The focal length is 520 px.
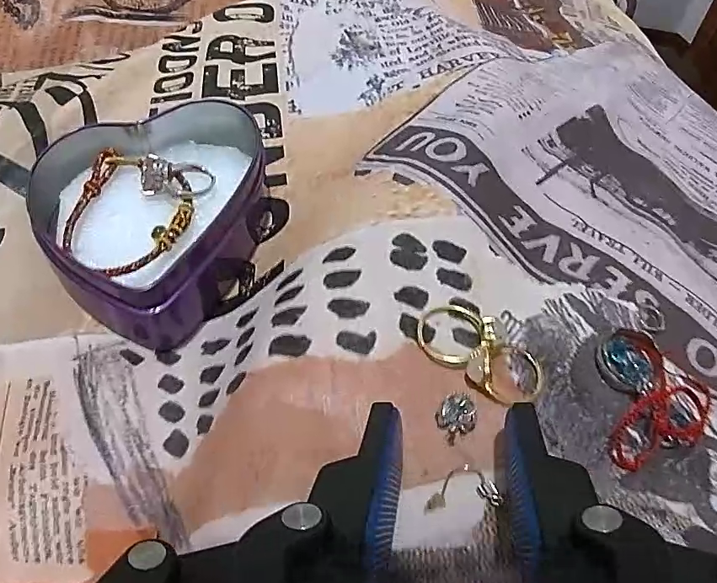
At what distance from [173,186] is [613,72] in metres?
0.283

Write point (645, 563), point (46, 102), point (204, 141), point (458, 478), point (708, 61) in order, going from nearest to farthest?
point (645, 563)
point (458, 478)
point (204, 141)
point (46, 102)
point (708, 61)

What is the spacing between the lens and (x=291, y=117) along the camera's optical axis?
0.821 feet

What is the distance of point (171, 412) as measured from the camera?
0.160 m

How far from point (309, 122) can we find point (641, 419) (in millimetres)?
201

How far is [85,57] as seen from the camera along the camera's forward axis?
376mm

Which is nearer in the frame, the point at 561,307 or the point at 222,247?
the point at 561,307

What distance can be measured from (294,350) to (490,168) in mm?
105

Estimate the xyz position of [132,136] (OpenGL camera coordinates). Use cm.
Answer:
(-10.0, 6.5, -20.1)

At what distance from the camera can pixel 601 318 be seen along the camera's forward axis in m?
0.152

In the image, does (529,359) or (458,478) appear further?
(529,359)

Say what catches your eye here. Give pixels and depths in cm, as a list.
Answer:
- purple heart-shaped tin (152, 236): 17.7 cm
- small silver stud earring (457, 415): 12.9 cm
- bed (625, 168): 22.8 cm

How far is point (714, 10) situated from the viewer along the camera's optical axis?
1484 millimetres

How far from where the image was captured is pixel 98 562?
0.405 ft

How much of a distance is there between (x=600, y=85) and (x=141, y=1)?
0.419m

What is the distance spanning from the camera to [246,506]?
0.371 feet

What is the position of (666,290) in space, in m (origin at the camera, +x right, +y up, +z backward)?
(0.109, 0.000, -0.162)

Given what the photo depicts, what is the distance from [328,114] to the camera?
252 millimetres
